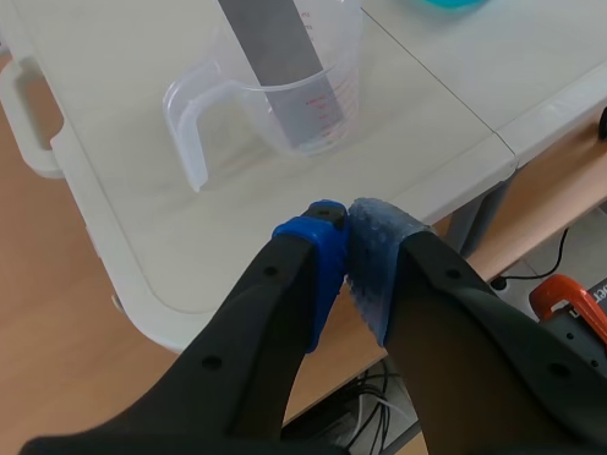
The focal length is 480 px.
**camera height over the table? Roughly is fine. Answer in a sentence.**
It's 29 cm up.

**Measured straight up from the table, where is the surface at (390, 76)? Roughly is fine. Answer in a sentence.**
It's 0 cm up.

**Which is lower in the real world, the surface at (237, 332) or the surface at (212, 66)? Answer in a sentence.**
The surface at (212, 66) is lower.

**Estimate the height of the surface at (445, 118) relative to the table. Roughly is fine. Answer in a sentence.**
It's 0 cm up.

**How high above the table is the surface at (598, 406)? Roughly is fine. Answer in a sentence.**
It's 22 cm up.

